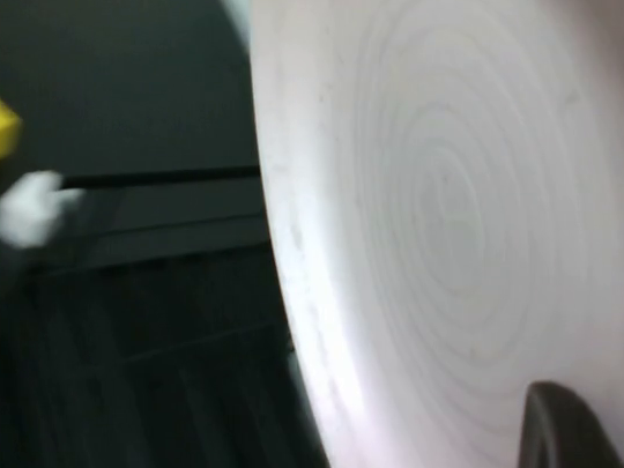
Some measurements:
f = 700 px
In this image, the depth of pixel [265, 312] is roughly 20 inches.
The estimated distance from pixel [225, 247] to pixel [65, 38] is 8 inches.
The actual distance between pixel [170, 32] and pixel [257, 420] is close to 14 inches.
